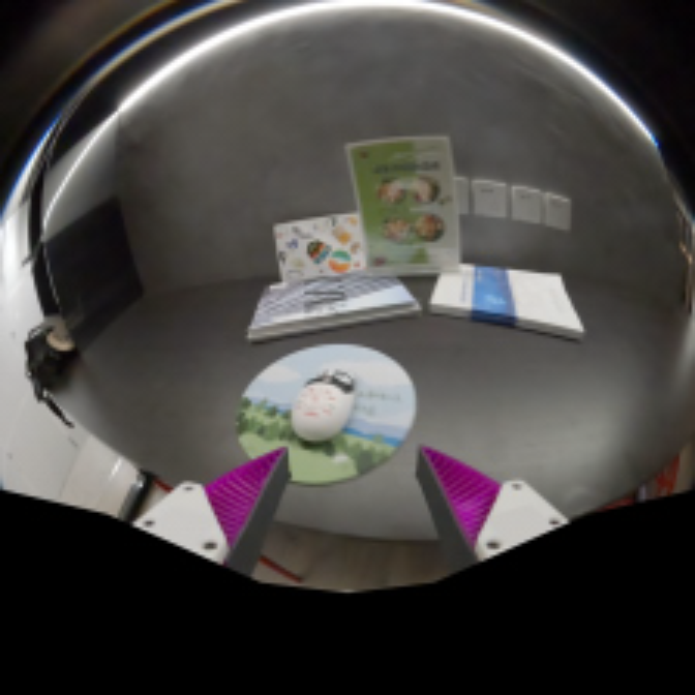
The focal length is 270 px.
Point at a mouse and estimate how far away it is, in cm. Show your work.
Location: (321, 408)
Endpoints: (299, 393), (349, 418)
Apparent span = √((349 − 299)² + (418 − 393)²) = 56 px
True span ≈ 6.0 cm
Distance = focal length × true span / apparent span = 270 × 6.0 / 56 = 28.9 cm
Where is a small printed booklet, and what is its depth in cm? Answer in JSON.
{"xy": [404, 187], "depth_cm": 47.9}
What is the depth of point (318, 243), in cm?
62.2
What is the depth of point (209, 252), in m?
0.724
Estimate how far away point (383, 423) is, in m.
0.283
